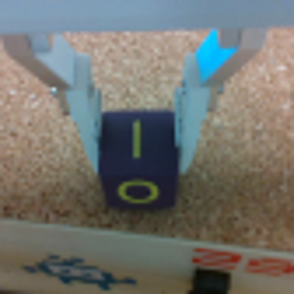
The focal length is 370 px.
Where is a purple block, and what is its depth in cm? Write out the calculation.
Location: (138, 166)
Opposite edges: (138, 113), (138, 208)
Size in the image = 208 - 113 = 95 px
True size: about 4.8 cm
Depth = focal length * true size / size in the image = 370 * 4.8 / 95 = 18.7 cm
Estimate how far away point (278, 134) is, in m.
0.207
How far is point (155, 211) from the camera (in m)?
0.186
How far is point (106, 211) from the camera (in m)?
0.187
